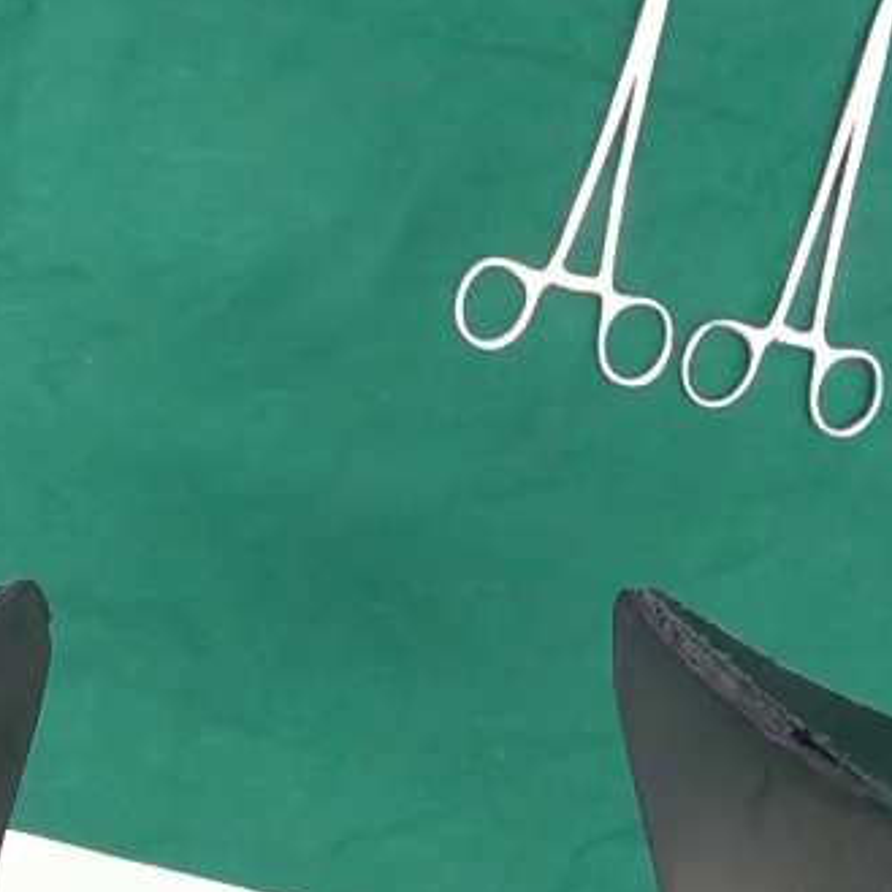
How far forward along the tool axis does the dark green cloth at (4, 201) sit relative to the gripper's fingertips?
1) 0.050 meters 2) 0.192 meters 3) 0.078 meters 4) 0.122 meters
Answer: 2
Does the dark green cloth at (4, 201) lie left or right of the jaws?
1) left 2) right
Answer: 1
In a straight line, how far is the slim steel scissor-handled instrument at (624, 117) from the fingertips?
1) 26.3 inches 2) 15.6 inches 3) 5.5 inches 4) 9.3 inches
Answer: 4
